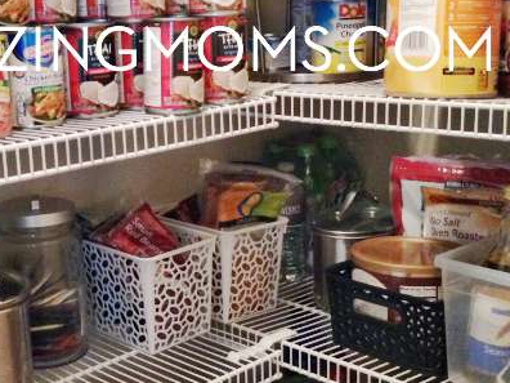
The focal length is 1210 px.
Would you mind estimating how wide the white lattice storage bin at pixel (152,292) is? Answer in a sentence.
My estimate is 16 cm.
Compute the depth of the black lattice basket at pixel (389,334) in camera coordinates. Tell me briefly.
Somewhere near 146 cm.
